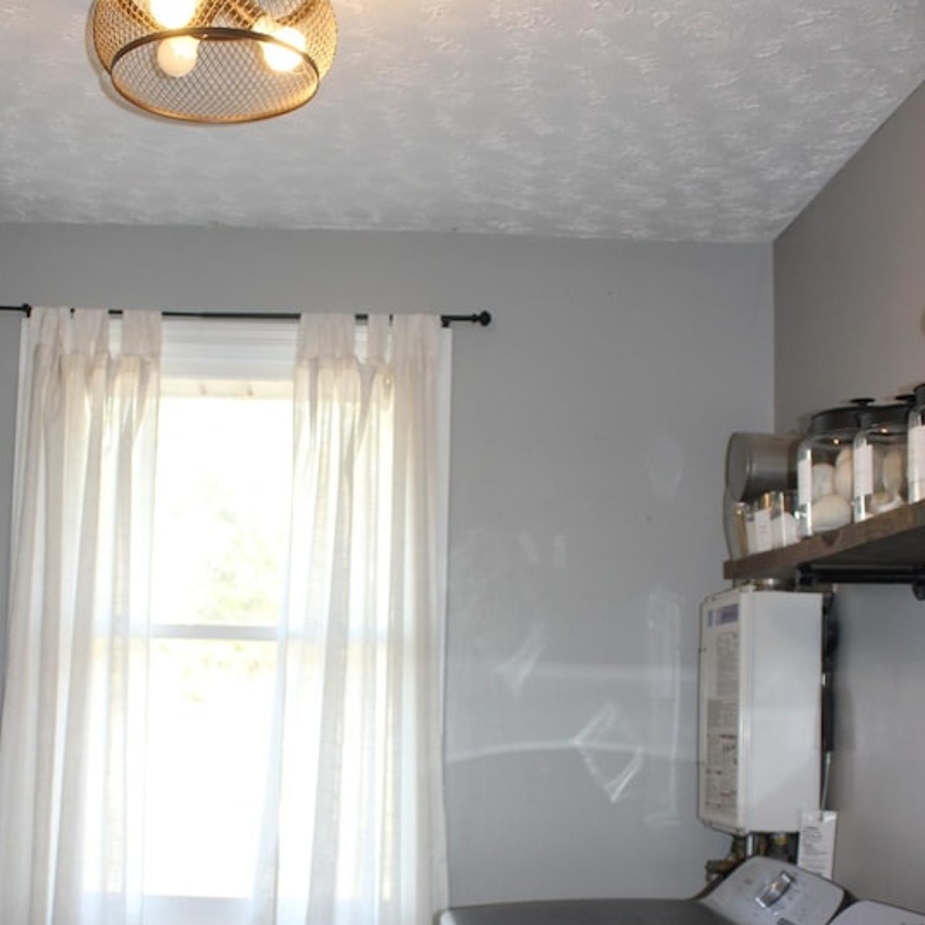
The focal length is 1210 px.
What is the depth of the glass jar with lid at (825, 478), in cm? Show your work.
Edge pixels: (835, 407), (822, 533)
True span ≈ 20.6 cm
Apparent span = √((835 − 822)² + (533 − 407)²) = 127 px
Depth = focal length × true span / apparent span = 1210 × 20.6 / 127 = 196.3 cm
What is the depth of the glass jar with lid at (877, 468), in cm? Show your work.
Edge pixels: (881, 401), (878, 514)
True span ≈ 16.7 cm
Apparent span = √((881 − 878)² + (514 − 401)²) = 113 px
Depth = focal length × true span / apparent span = 1210 × 16.7 / 113 = 178.8 cm
